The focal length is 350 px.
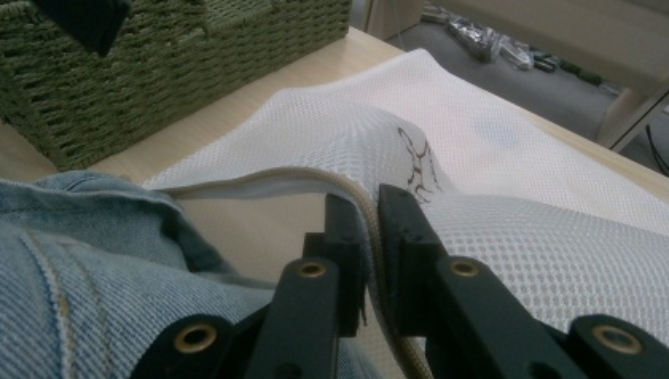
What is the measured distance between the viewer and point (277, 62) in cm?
39.2

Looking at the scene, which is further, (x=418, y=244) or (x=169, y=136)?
(x=169, y=136)

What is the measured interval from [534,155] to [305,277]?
0.37m

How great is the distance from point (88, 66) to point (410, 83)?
12.63 inches

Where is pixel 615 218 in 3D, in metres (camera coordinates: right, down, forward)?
(0.258, 0.027, 0.316)

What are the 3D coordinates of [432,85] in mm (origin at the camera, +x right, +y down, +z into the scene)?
(120, -127, 421)

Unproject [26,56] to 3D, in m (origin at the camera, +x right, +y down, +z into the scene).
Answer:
(-0.183, -0.079, 0.205)

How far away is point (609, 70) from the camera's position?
4.246 ft

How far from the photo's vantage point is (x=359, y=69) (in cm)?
42.6

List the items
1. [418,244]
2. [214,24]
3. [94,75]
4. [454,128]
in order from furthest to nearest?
[454,128]
[214,24]
[94,75]
[418,244]

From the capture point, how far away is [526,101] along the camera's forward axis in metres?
1.78

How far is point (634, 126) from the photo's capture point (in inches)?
53.61

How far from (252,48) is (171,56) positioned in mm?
92

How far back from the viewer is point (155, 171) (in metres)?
0.28

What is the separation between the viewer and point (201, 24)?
288mm

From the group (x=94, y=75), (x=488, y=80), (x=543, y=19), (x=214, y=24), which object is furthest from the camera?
(x=488, y=80)

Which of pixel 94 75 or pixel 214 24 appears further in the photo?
pixel 214 24

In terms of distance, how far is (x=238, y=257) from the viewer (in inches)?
9.16

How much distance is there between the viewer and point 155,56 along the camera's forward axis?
26.9cm

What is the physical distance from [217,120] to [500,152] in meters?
0.29

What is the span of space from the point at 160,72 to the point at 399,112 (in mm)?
233

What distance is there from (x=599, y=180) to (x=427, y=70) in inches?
8.84
